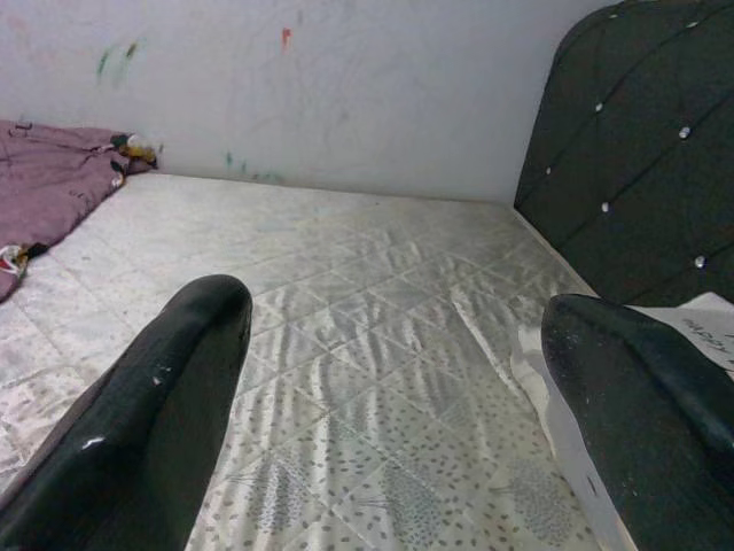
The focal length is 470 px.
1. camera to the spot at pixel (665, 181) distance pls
About 81.5 centimetres.
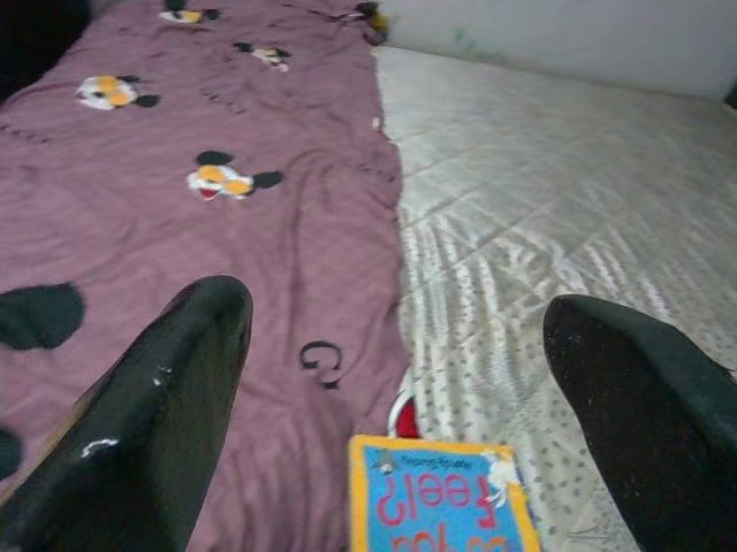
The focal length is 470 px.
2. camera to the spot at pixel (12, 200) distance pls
About 57.1 centimetres.
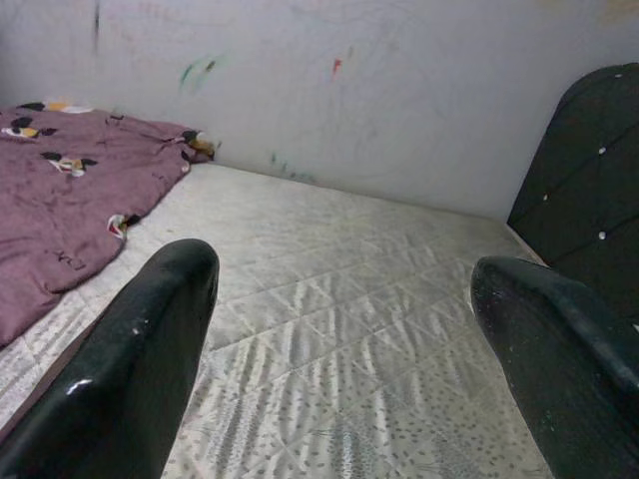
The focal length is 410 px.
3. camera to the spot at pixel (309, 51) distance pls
About 121.6 centimetres.
